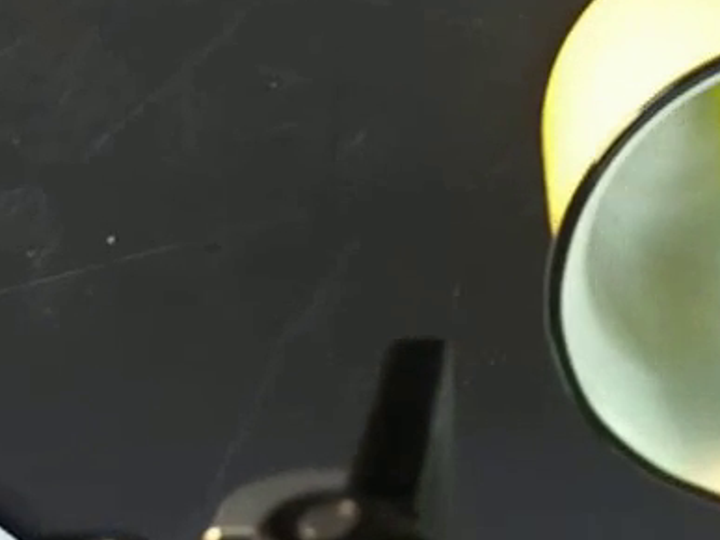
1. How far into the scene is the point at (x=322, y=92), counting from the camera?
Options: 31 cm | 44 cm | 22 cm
31 cm
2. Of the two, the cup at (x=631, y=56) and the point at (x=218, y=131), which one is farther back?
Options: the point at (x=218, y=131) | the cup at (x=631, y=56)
the point at (x=218, y=131)
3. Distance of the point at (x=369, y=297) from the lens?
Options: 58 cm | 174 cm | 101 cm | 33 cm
33 cm
